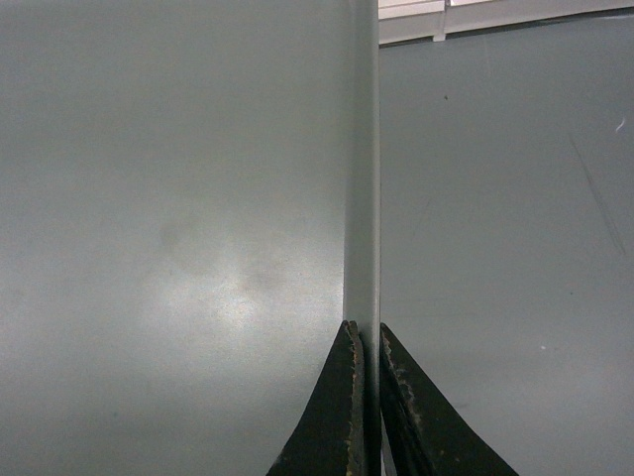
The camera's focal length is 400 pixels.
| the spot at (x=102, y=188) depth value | 13.3 cm |
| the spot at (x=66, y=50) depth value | 15.9 cm |
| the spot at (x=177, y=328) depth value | 11.3 cm |
